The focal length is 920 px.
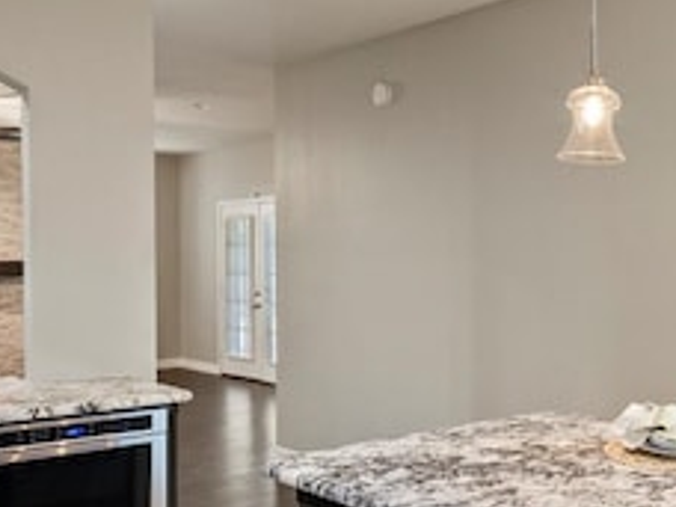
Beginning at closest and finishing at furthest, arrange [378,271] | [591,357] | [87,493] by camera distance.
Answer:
[87,493] < [591,357] < [378,271]

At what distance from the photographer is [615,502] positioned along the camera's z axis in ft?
5.54

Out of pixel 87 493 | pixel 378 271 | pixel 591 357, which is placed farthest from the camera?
pixel 378 271

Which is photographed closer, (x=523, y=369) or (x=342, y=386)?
(x=523, y=369)

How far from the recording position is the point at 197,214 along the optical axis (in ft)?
40.2

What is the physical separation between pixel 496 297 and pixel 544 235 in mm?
462

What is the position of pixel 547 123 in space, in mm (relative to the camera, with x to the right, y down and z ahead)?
(1018, -631, 4399)

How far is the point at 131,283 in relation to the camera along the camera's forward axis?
418cm

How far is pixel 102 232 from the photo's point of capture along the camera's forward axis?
13.5 ft

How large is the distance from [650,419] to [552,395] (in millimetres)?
2207

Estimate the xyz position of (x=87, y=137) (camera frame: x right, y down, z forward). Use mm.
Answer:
(-964, -451, 4144)

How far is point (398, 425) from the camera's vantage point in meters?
5.39

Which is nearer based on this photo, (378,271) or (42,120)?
(42,120)

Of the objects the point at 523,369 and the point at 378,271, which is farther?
the point at 378,271

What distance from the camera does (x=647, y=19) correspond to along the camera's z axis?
12.7 feet

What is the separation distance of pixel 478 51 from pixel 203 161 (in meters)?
7.65

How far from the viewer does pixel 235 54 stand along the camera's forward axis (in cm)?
644

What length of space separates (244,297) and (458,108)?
269 inches

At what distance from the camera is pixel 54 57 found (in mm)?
4098

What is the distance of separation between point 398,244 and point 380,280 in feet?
0.90

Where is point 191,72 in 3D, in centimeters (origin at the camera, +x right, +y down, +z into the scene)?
(-96, -126, 715)

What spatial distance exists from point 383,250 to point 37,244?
2150 millimetres

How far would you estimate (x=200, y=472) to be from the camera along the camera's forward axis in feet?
21.0
